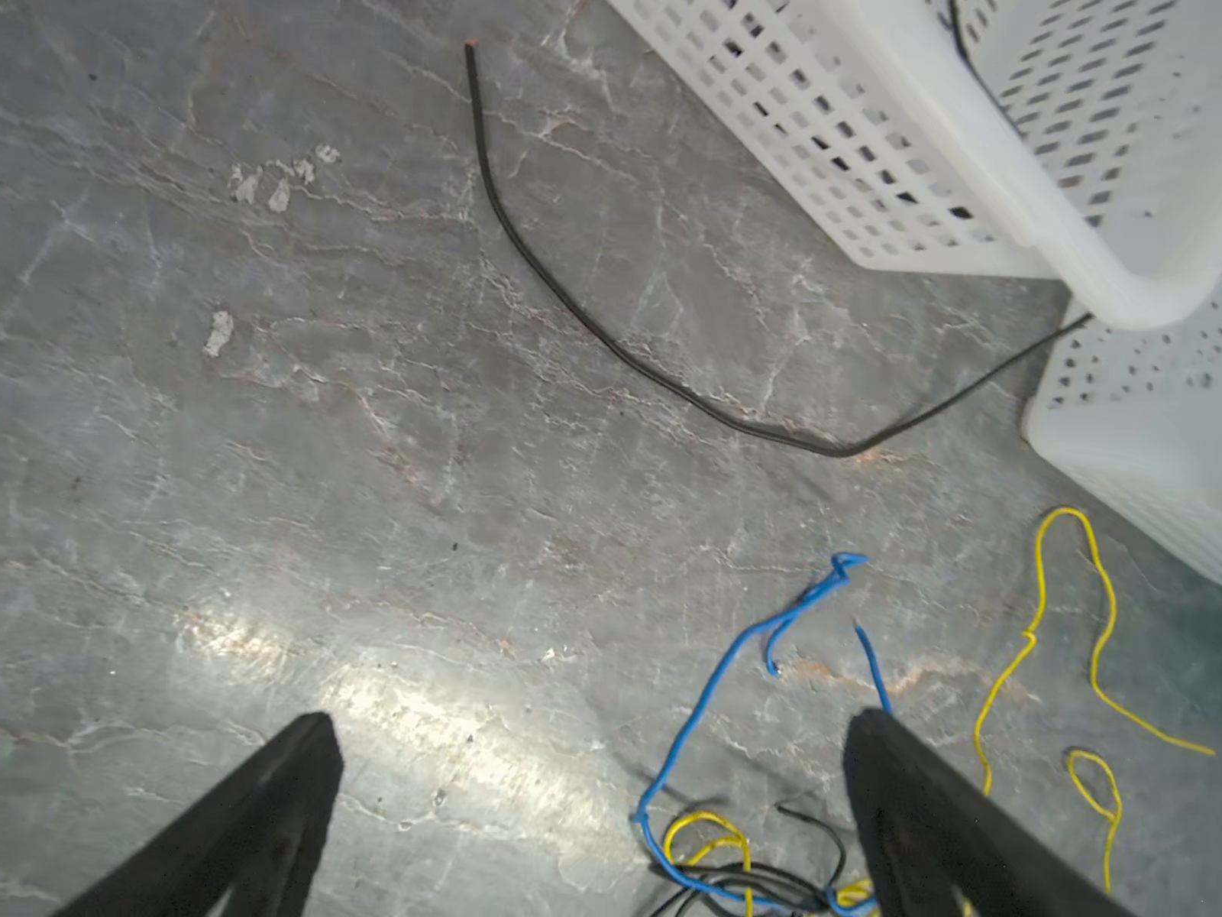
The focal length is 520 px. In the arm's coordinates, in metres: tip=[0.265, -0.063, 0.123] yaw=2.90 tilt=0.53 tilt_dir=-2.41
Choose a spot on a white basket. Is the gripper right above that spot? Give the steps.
White basket: pixel (1153, 93)
Where the gripper would land: (484, 583)
Gap right in the picture ≈ 0.225 m
Gap up in the picture ≈ 0.166 m
Picture right, in the arm's axes = (cos(yaw), sin(yaw)) = (cos(2.90), sin(2.90)) = (-0.971, 0.239)
Picture up, in the arm's axes = (-sin(yaw), cos(yaw)) = (-0.239, -0.971)
Move = gap right × picture right + gap up × picture up = 0.225 × (-0.971, 0.239) + 0.166 × (-0.239, -0.971) = (-0.258, -0.107) m
Goal = tip + move = (0.265, -0.063) + (-0.258, -0.107) = (0.007, -0.170) m
Length of the move = √((-0.258)² + (-0.107)²) = 0.279 m
Lined up (within 0.02 m)? 0.279 ≥ 0.02, so no
